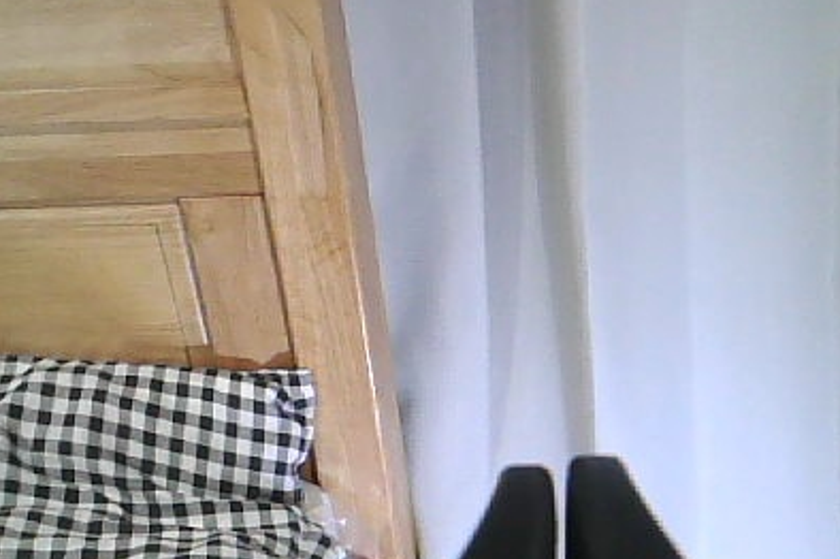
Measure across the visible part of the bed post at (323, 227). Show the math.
True size ~ 7.5 cm
Opposite edges: (272, 235), (371, 220)
Size in the image = sqrt((371 - 272)**2 + (235 - 220)**2) = 100 px
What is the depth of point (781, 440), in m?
0.941
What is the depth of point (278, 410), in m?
0.828
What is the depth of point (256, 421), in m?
0.822
